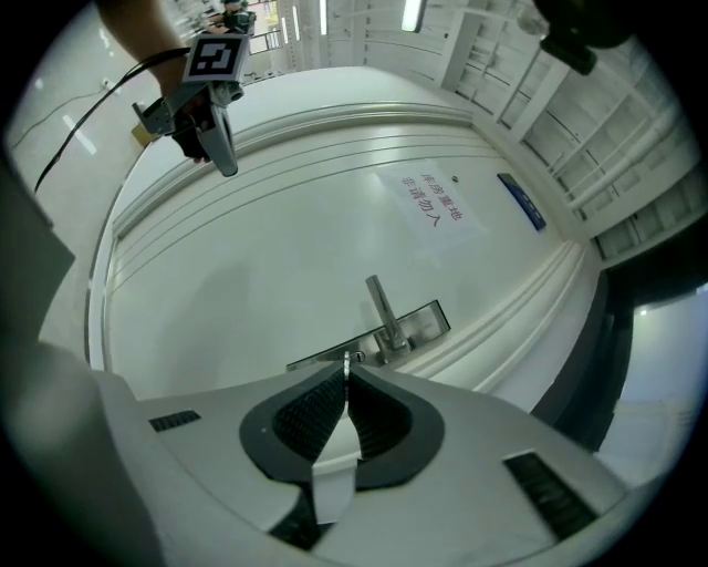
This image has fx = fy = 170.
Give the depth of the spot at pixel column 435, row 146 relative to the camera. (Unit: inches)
~20.7 inches

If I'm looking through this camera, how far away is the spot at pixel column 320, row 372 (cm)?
~8.9 centimeters

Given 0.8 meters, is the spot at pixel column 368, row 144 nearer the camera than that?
yes

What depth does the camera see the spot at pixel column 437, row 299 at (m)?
~0.348 meters

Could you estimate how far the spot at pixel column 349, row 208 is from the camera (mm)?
~404 millimeters

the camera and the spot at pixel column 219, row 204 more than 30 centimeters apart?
yes

